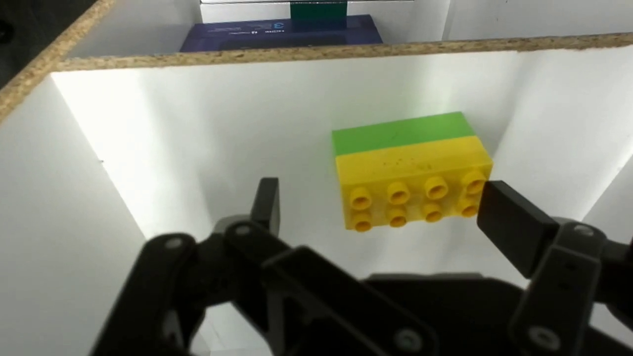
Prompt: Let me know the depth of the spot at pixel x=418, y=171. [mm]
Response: about 154 millimeters

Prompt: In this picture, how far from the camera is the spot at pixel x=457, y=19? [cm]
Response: about 39.4 centimeters

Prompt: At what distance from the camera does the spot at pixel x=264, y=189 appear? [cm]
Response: about 14.1 centimeters

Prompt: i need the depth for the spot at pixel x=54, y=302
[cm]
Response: about 15.4 centimeters

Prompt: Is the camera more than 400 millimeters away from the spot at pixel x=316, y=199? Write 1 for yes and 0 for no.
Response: 0

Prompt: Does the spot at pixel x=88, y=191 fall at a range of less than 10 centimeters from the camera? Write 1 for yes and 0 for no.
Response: 0

